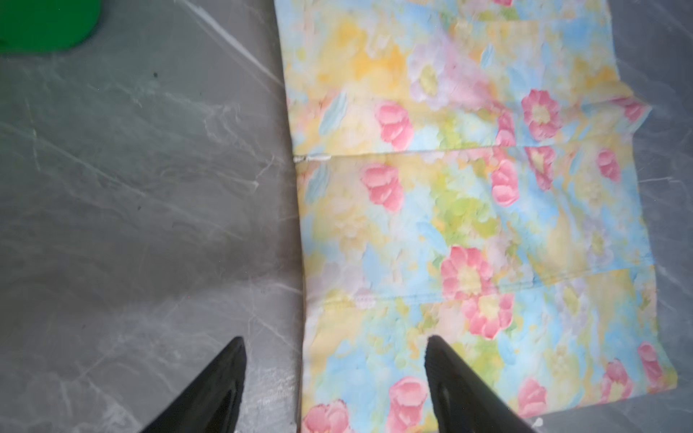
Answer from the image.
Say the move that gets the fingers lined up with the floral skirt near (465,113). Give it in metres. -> 0.106 m to the right / 0.067 m up.
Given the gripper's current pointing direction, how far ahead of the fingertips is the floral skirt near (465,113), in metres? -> 0.145 m.
